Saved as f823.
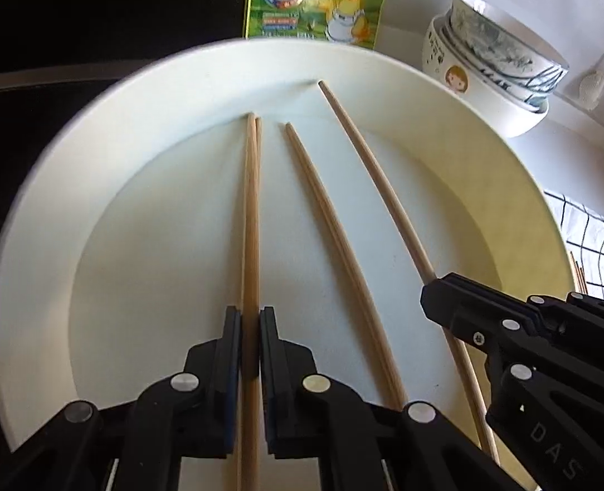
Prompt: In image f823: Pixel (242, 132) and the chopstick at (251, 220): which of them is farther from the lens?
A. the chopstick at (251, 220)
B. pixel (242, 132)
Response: B

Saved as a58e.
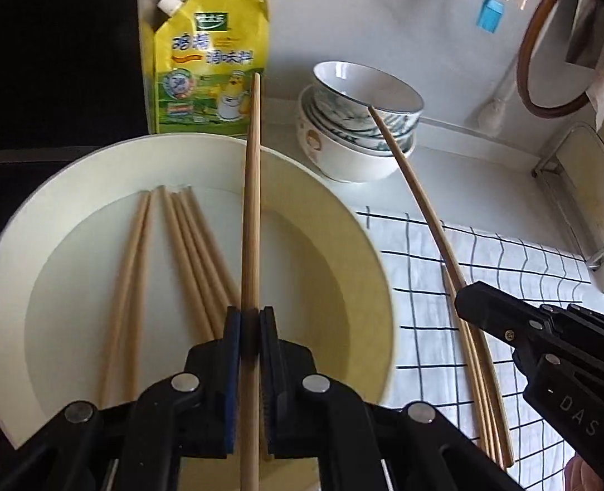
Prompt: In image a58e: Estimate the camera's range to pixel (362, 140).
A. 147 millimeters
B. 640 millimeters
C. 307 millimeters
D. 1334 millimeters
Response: C

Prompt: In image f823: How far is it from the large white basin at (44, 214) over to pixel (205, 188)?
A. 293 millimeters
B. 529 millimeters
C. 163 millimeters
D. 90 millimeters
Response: D

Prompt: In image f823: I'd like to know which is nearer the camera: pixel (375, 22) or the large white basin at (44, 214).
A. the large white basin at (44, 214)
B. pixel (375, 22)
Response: A

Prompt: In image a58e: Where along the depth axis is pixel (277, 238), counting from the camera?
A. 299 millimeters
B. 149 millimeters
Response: A

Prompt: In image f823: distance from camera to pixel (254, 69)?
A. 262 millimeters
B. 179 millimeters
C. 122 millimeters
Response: B

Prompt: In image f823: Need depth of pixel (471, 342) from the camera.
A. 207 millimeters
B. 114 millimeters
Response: B

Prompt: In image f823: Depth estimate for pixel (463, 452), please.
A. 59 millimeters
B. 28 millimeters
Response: A

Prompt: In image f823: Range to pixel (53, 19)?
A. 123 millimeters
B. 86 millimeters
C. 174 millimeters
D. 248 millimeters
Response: C

